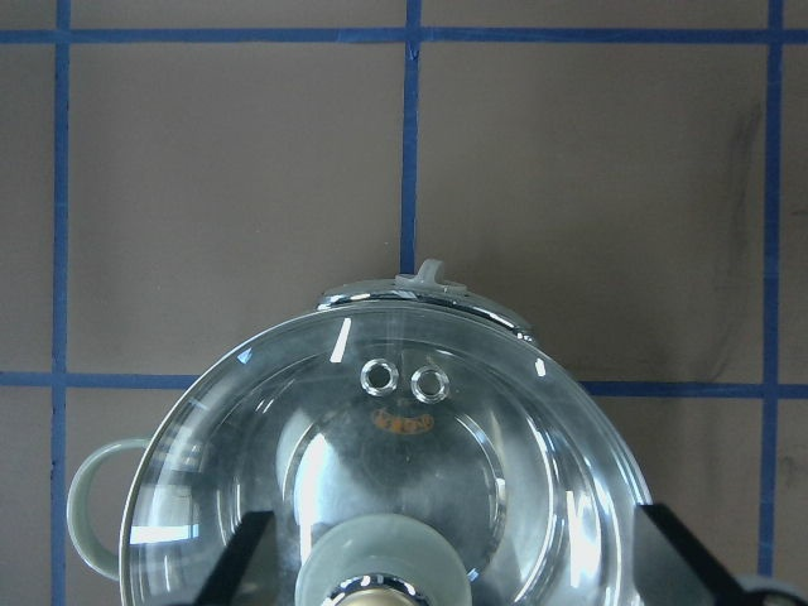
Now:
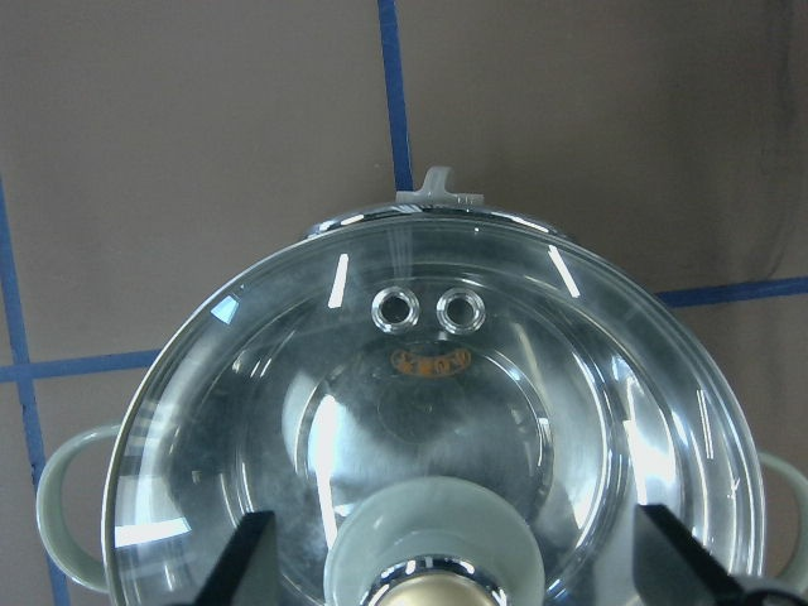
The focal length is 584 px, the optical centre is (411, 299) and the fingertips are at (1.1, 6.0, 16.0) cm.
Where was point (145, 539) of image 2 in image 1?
[154, 540]
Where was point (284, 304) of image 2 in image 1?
[293, 358]
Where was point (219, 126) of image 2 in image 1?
[256, 194]
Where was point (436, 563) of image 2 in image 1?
[385, 580]
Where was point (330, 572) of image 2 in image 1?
[301, 581]
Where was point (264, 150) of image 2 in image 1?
[292, 218]
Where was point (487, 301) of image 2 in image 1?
[458, 375]
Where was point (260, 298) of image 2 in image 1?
[275, 351]
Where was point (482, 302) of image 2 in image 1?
[448, 379]
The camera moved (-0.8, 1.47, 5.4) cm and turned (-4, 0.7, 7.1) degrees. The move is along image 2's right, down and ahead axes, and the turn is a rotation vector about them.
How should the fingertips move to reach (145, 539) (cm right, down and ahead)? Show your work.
Match in image 1: (154, 540)
Lens distortion: small
Corrected for the turn = (154, 540) rotated by (4, -0.7, -7.1) degrees = (181, 524)
Shift in x = 181 - 145 = 36 px
Pixels from centre = 181 - 411 = -230 px
Depth = (focal length * move right - pixels from centre * move ahead) / shift = (584 * (-0.8) - (-230) * 5.4) / 36 = (-467.2 - (-1242)) / 36 = 774.8 / 36 = 21.5 cm
Right of the camera = (x - centre x) * depth / focal length = (145 - 411) * 21.5 / 584 = -9.8 cm
Down from the camera = (y - centre y) * depth / focal length = (539 - 299) * 21.5 / 584 = 8.8 cm
Offset = (right, down, depth) - fingertips = (-9.8, 8.8, 21.5) - (1.1, 6.0, 16.0) = (-10.9, 2.8, 5.5) cm
Would closing now pinch that exact spot? no
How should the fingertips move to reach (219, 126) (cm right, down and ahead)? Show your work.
Match in image 1: (256, 194)
Lens distortion: small
Corrected for the turn = (256, 194) rotated by (4, -0.7, -7.1) degrees = (232, 172)
Shift in y = 172 - 126 = 46 px
Pixels from centre = 172 - 299 = -127 px
Depth = (focal length * move down - pixels from centre * move ahead) / shift = (584 * 1.47 - (-127) * 5.4) / 46 = (858.48 - (-685.8)) / 46 = 1544.28 / 46 = 33.6 cm
Right of the camera = (x - centre x) * depth / focal length = (219 - 411) * 33.6 / 584 = -11.0 cm
Down from the camera = (y - centre y) * depth / focal length = (126 - 299) * 33.6 / 584 = -10.0 cm
Offset = (right, down, depth) - fingertips = (-11.0, -10.0, 33.6) - (1.1, 6.0, 16.0) = (-12.1, -16.0, 17.6) cm
Would closing now pinch that exact spot? no
